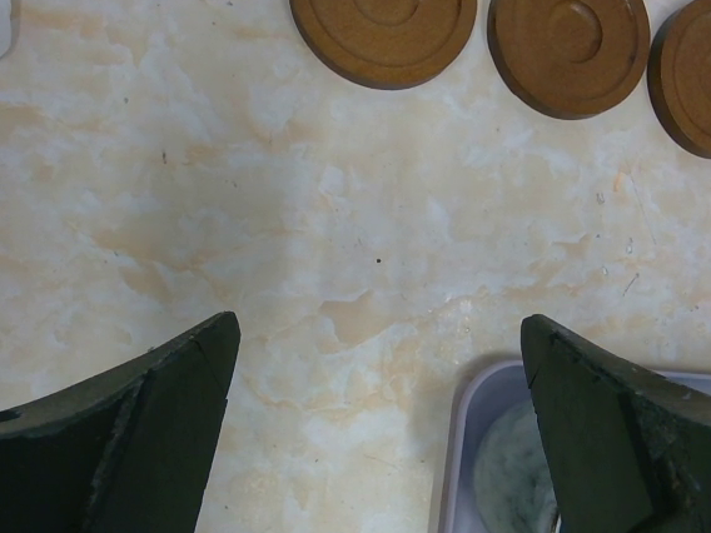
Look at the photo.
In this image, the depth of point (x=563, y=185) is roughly 12.0 inches.
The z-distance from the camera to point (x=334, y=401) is 10.9 inches.
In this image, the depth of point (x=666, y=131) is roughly 12.5 inches.
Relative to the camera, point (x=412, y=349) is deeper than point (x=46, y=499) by 8.6 inches.
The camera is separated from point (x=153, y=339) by 10.2 inches.
